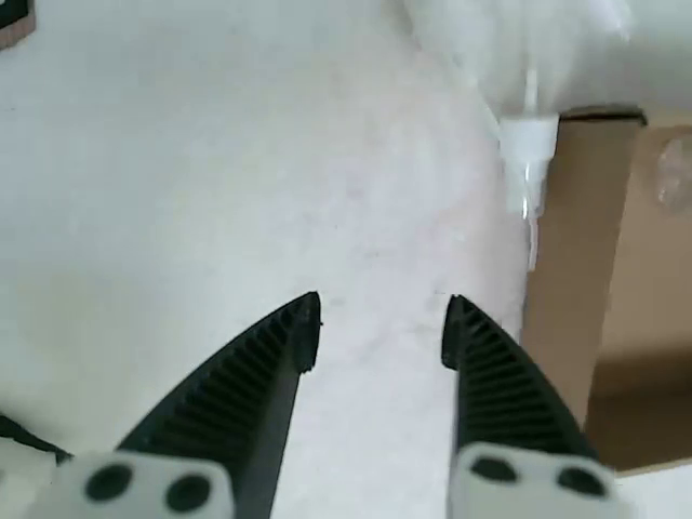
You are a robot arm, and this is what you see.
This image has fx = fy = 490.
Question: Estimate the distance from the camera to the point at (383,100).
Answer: approx. 8.0 inches

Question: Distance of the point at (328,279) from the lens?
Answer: approx. 8.4 inches

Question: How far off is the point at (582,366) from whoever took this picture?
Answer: approx. 8.4 inches

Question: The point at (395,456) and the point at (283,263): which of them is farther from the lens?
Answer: the point at (395,456)

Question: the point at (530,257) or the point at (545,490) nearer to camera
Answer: the point at (545,490)

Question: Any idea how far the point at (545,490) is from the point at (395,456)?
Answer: approx. 7.1 inches

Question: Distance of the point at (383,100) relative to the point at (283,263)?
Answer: approx. 3.1 inches

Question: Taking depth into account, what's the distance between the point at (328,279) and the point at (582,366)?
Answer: approx. 4.6 inches

